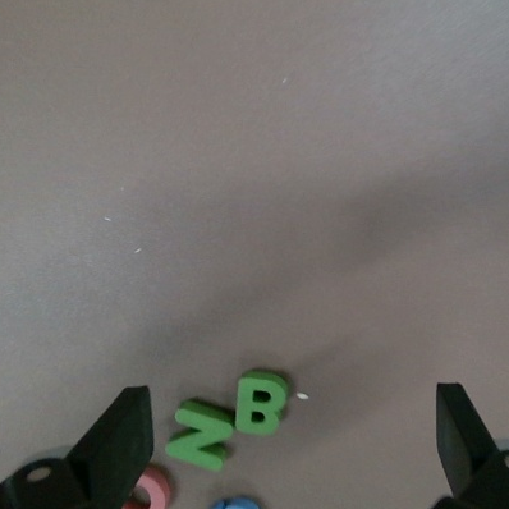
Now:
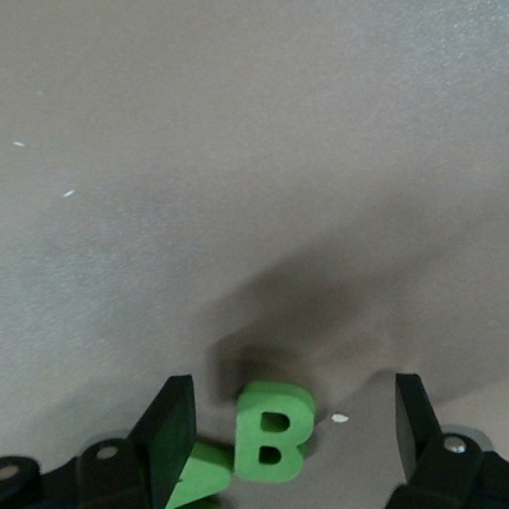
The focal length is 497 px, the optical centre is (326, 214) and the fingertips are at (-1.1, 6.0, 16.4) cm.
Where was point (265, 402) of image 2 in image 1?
[255, 383]
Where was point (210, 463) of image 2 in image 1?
[219, 420]
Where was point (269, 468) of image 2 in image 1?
[257, 426]
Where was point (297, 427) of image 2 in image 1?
[275, 400]
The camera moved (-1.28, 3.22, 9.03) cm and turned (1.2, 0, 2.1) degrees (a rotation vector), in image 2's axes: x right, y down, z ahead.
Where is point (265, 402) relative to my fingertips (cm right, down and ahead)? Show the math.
Same point in image 1: (255, 383)
Lens distortion: small
Corrected for the turn = (255, 383) rotated by (-1.2, 0, -2.1) degrees = (261, 397)
Disparity in y = 397 − 402 = -5 px, too small to triangulate
Depth by eye ≈ 15.1 cm
Right of the camera = (x − centre x) × depth ÷ focal length = (265 − 326) × 15.1 ÷ 497 = -1.9 cm
Down from the camera = (y − centre y) × depth ÷ focal length = (402 − 214) × 15.1 ÷ 497 = 5.7 cm
Offset = (right, down, depth) − fingertips = (-1.9, 5.7, 15.1) − (-1.1, 6.0, 16.4) = (-0.8, -0.3, -1.3) cm
If I closed now, would that point be between the fingertips? yes
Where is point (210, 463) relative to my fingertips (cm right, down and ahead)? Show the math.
Same point in image 1: (219, 420)
Lens distortion: small
Corrected for the turn = (219, 420) rotated by (-1.2, 0, -2.1) degrees = (226, 436)
Disparity in y = 436 − 463 = -27 px
Pixels from centre = 436 − 214 = 222 px
Depth = (focal length × move down − pixels from centre × move ahead) ÷ disparity = (497 × 3.22 − 222 × 9.03) ÷ (-27) = (1600.34 − 2004.66) ÷ (-27) = -404.32 ÷ (-27) = 15.0 cm
Right of the camera = (x − centre x) × depth ÷ focal length = (210 − 326) × 15.0 ÷ 497 = -3.5 cm
Down from the camera = (y − centre y) × depth ÷ focal length = (463 − 214) × 15.0 ÷ 497 = 7.5 cm
Offset = (right, down, depth) − fingertips = (-3.5, 7.5, 15.0) − (-1.1, 6.0, 16.4) = (-2.4, 1.5, -1.4) cm
If I closed now, would that point be between the fingertips? maybe
